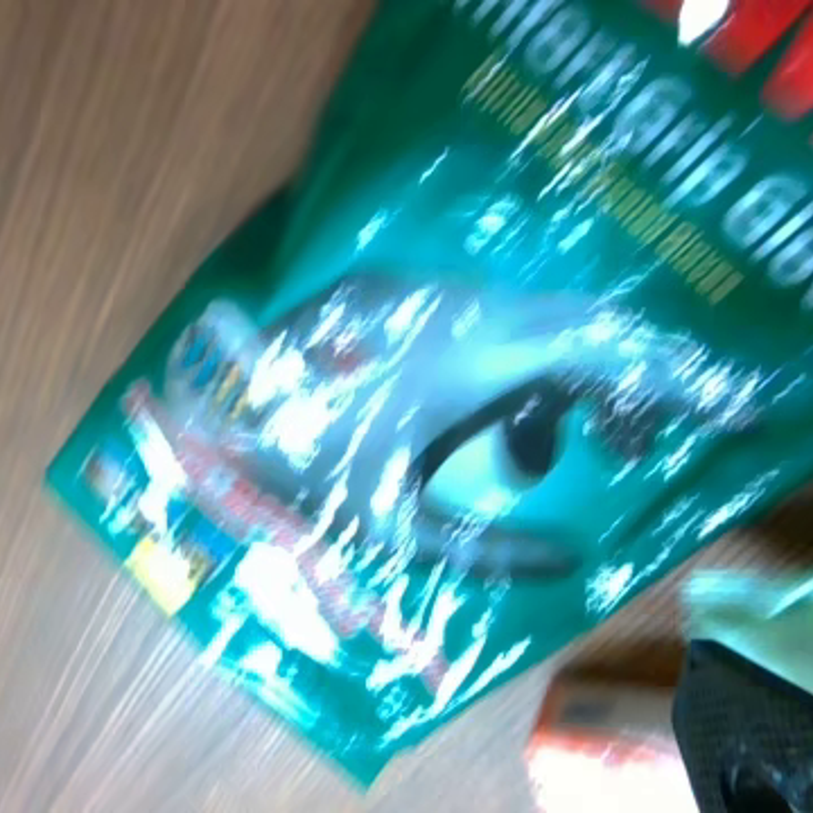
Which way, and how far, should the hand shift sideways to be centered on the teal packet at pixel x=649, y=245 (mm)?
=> Close to 62 millimetres right.
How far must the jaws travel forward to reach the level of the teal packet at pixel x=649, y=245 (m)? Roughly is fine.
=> That'd be 0.07 metres.
